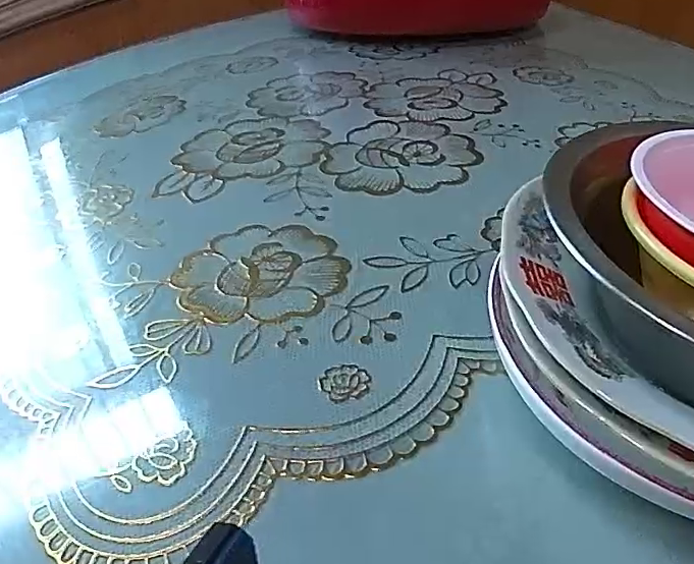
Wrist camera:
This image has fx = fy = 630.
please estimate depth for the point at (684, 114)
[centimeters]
47.5cm
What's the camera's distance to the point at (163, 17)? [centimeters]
133.1cm
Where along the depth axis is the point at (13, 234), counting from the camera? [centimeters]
39.3cm
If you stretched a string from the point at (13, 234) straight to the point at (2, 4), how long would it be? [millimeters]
1080mm
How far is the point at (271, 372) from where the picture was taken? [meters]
0.261m
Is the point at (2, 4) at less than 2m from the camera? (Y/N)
Y
